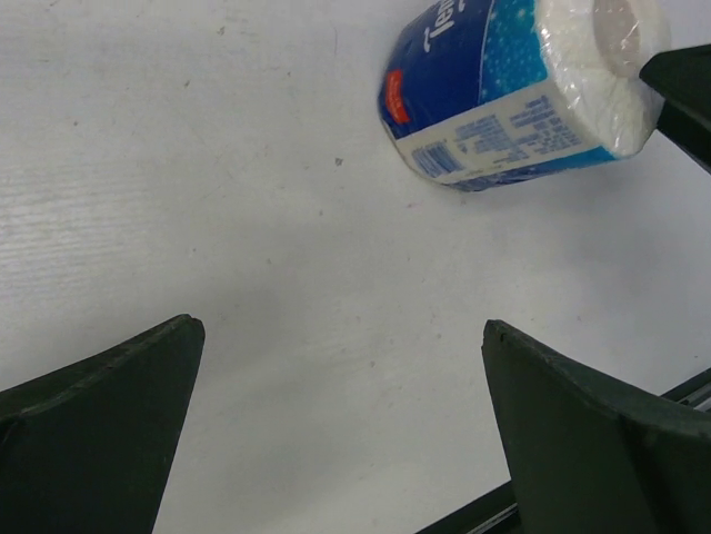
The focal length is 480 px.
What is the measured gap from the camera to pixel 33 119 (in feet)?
0.634

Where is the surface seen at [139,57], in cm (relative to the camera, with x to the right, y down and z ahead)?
(-9.7, -9.4, 21.5)

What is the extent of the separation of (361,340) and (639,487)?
0.208 metres

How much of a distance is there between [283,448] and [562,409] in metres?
0.182

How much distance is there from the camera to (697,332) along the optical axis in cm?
47.3

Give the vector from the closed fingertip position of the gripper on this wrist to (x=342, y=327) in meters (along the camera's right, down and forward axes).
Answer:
(-0.002, 0.014, 0.114)

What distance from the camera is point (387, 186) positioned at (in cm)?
28.4

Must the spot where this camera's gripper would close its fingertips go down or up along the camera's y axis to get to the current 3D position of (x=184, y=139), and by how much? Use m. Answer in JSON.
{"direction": "up", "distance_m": 0.078}

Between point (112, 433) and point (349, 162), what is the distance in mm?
202

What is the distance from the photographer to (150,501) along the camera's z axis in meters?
0.114

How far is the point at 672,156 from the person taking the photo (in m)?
0.463

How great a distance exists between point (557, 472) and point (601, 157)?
17.5 cm

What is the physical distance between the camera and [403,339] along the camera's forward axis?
0.284 m

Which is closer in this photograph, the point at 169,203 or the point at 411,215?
the point at 169,203

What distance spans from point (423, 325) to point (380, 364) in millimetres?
38

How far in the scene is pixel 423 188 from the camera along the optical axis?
0.977ft

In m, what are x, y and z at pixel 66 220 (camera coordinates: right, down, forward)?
(-0.120, -0.019, 0.198)

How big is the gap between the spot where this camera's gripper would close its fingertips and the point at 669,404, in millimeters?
90

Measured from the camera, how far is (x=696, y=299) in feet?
1.560

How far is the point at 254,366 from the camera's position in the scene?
0.776 feet

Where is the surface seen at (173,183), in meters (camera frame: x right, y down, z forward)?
(-0.083, -0.038, 0.221)

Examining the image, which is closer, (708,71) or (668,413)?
(668,413)

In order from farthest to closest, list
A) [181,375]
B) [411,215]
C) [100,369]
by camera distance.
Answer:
[411,215] > [181,375] > [100,369]

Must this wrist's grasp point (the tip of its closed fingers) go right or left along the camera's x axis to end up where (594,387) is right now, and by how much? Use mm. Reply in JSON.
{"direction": "right", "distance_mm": 49}

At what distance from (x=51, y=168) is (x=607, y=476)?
217 millimetres

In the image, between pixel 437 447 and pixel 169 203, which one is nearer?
pixel 169 203

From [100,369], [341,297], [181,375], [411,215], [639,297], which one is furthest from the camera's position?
[639,297]
